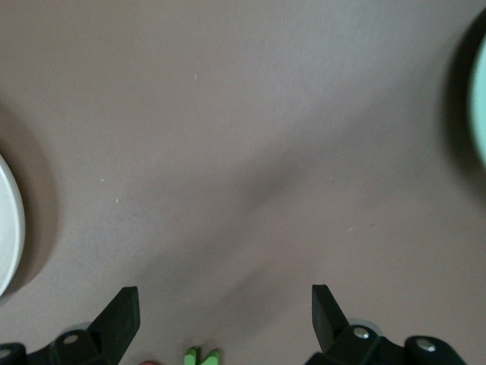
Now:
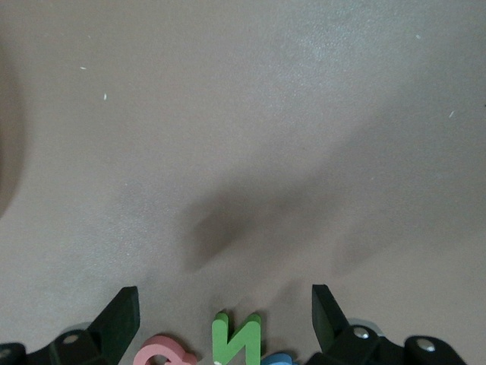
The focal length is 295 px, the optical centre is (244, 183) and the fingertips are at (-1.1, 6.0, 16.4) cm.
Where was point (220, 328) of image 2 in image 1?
[190, 360]
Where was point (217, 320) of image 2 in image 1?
[188, 355]
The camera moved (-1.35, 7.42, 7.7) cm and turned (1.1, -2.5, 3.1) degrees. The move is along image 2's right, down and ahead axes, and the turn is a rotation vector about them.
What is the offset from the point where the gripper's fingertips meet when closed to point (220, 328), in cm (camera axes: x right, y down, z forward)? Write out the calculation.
In image 1: (190, 360)
Lens distortion: small
With the camera's turn undone = (190, 360) rotated by (-1.1, 2.5, -3.1) degrees = (212, 369)
Parallax in y = 369 - 328 = 41 px
Pixels from centre = 369 - 183 = 186 px
Depth = (focal length · move down - pixels from centre · move ahead) / parallax = (295 · 7.42 - 186 · 7.7) / 41 = (2188.9 - 1432.2) / 41 = 756.7 / 41 = 18.5 cm
Right of the camera = (x - centre x) · depth / focal length = (220 - 244) · 18.5 / 295 = -1.5 cm
Down from the camera = (y - centre y) · depth / focal length = (328 - 183) · 18.5 / 295 = 9.1 cm
From the fingertips = (right, down, depth) - fingertips = (-1.5, 9.1, 18.5) - (-1.1, 6.0, 16.4) = (-0.4, 3.1, 2.1) cm
Between the fingers? no
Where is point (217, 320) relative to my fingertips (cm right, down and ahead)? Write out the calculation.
In image 1: (188, 355)
Lens distortion: small
With the camera's turn undone = (188, 355) rotated by (-1.1, 2.5, -3.1) degrees = (210, 364)
Parallax in y = 364 - 320 = 44 px
Pixels from centre = 364 - 183 = 181 px
Depth = (focal length · move down - pixels from centre · move ahead) / parallax = (295 · 7.42 - 181 · 7.7) / 44 = (2188.9 - 1393.7) / 44 = 795.2 / 44 = 18.1 cm
Right of the camera = (x - centre x) · depth / focal length = (217 - 244) · 18.1 / 295 = -1.7 cm
Down from the camera = (y - centre y) · depth / focal length = (320 - 183) · 18.1 / 295 = 8.4 cm
From the fingertips = (right, down, depth) - fingertips = (-1.7, 8.4, 18.1) - (-1.1, 6.0, 16.4) = (-0.6, 2.4, 1.7) cm
Between the fingers? no
